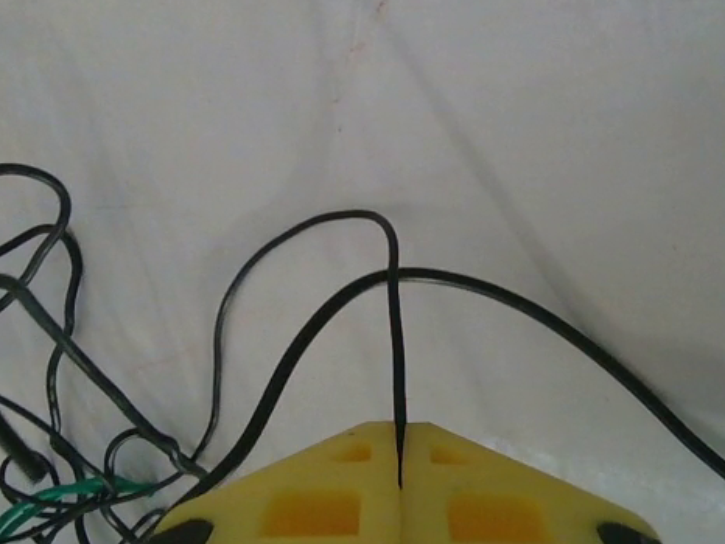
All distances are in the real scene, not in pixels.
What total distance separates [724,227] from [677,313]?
0.02m

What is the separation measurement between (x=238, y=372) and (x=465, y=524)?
0.10m

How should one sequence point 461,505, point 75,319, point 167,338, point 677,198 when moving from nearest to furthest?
point 461,505
point 677,198
point 167,338
point 75,319

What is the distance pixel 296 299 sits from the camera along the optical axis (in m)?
0.15

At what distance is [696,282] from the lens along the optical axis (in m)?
0.10

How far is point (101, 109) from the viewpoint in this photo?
170 mm

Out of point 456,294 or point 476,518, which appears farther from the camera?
point 456,294

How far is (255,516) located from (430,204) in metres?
0.07

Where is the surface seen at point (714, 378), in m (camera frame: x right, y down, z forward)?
(0.060, 0.018, 0.102)

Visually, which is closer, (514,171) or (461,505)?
(461,505)

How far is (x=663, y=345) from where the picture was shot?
0.10 meters

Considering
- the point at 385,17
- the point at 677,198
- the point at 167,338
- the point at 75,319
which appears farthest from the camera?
the point at 75,319

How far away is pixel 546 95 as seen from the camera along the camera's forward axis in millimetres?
106

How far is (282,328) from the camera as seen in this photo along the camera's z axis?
0.497 feet

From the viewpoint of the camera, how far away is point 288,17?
13.1 cm

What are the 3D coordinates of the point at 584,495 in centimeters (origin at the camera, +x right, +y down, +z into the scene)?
(2.6, 2.6, 7.0)

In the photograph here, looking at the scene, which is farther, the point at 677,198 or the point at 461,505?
the point at 677,198

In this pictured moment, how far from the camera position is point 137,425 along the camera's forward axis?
0.604 ft

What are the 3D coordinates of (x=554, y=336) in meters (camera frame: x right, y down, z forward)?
(0.037, 0.012, 0.115)

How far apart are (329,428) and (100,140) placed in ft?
0.33

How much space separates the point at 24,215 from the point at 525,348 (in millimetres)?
165

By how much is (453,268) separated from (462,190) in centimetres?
1.6

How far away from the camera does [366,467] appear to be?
0.255 ft
